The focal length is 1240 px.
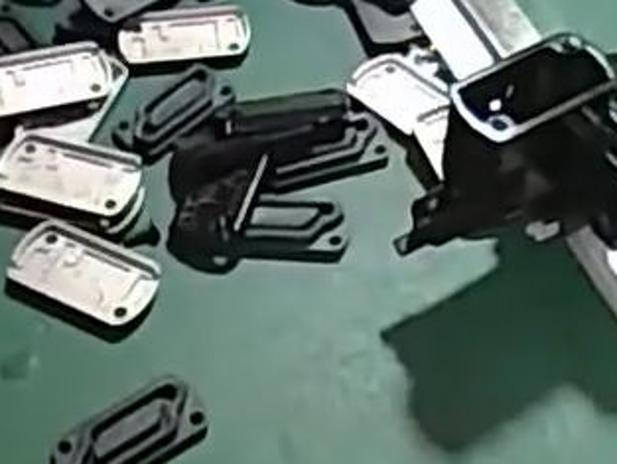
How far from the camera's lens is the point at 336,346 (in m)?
0.418

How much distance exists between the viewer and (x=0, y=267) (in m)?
0.438

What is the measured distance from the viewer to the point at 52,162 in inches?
17.91

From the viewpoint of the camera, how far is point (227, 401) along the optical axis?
1.329ft

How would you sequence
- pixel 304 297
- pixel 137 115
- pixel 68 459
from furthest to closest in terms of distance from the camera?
pixel 137 115 → pixel 304 297 → pixel 68 459

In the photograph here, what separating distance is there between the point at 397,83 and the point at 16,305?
0.556ft

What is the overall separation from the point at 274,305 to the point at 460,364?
2.60 inches

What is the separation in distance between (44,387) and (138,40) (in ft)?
0.520

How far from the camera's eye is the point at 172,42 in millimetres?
499

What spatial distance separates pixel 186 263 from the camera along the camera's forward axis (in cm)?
43.6

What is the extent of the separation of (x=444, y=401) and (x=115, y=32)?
0.206m

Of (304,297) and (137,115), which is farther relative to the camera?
(137,115)

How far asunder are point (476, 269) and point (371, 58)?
0.103 m

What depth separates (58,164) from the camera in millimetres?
454

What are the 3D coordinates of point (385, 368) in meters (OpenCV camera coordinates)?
(0.025, 0.045, 0.412)

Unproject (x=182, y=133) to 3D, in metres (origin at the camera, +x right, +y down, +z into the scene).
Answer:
(-0.048, -0.037, 0.468)

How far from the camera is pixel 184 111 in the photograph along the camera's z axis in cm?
47.5

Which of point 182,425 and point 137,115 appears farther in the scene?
point 137,115

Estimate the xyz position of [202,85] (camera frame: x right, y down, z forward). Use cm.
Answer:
(-4.2, -5.7, 48.2)

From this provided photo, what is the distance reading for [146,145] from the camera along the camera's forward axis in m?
0.465

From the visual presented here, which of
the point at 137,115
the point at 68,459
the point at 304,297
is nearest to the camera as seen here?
the point at 68,459

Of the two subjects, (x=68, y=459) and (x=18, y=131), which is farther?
(x=18, y=131)

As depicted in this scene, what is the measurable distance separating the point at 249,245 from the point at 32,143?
93mm
